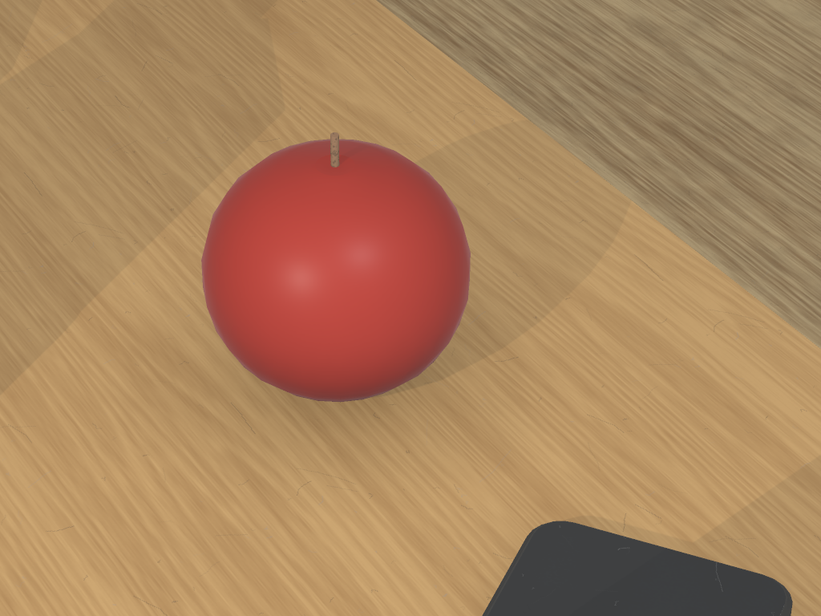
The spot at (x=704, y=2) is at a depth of 112in.
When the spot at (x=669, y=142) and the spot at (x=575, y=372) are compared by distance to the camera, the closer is the spot at (x=575, y=372).
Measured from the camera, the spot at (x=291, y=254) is 25in away.
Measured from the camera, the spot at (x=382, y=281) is 25in away.
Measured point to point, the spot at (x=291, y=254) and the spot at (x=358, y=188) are 1in apart.
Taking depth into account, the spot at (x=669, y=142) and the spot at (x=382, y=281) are 78in apart.
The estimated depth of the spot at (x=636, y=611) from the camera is 23in.
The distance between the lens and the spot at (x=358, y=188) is 25in.
